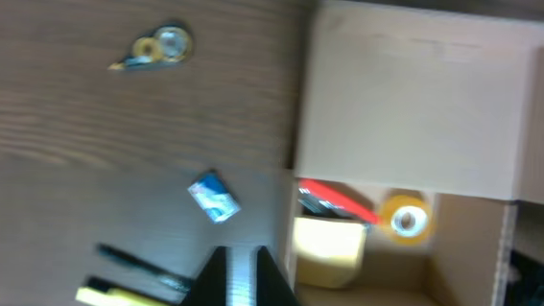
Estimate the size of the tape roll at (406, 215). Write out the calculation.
Real span ≈ 5.9 cm
Opposite edges: (380, 219), (432, 219)
Span in pixels = 432 - 380 = 52 px
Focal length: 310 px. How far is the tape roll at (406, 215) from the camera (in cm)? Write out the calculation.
Depth = focal length × real span / span in pixels = 310 × 5.9 / 52 = 35.2 cm
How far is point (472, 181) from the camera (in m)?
0.270
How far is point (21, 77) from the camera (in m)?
0.372
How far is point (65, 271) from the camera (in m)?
0.382
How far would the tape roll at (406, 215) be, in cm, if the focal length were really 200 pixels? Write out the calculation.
Depth = focal length × real span / span in pixels = 200 × 5.9 / 52 = 22.7 cm
